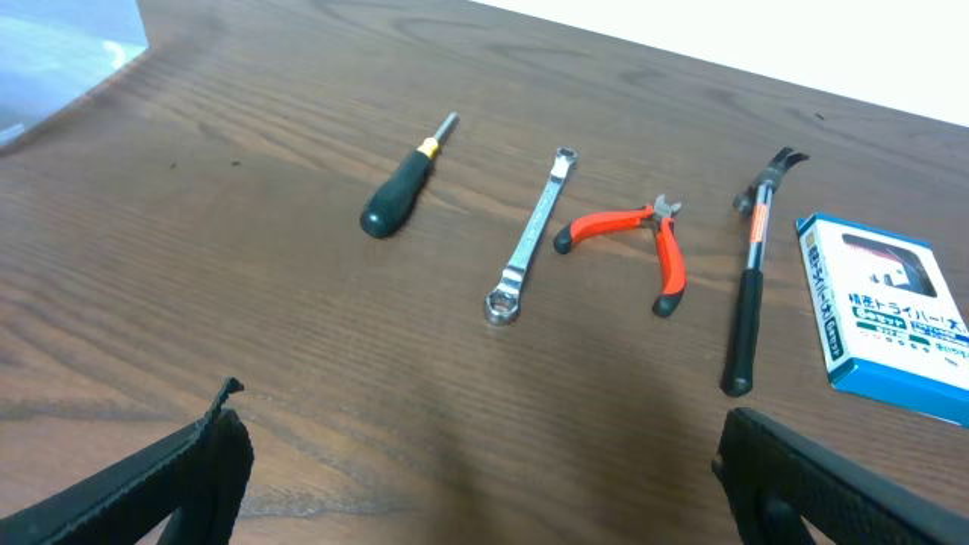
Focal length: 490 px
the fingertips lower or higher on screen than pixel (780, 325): Lower.
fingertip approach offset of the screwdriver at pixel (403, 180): 9.4 in.
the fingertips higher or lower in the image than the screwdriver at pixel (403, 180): Lower.
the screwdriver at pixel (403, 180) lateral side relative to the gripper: Left.
